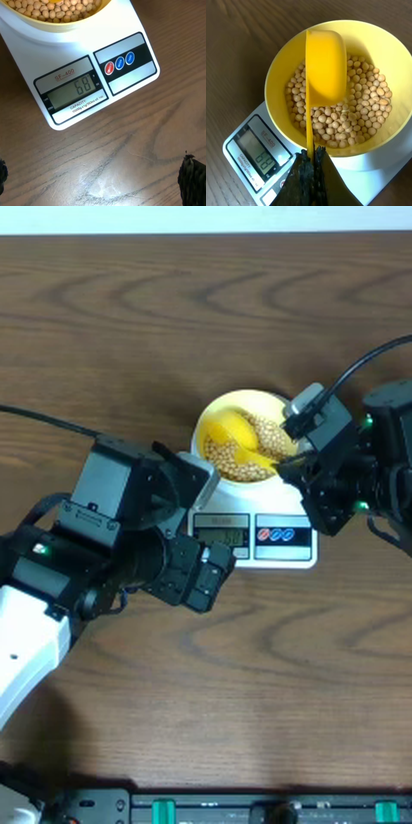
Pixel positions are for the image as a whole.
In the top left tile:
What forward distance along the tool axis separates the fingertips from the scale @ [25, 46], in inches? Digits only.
5.0

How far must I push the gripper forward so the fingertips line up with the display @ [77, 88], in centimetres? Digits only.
12.2

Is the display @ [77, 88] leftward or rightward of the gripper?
left

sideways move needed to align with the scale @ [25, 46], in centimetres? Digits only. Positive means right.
-7.1

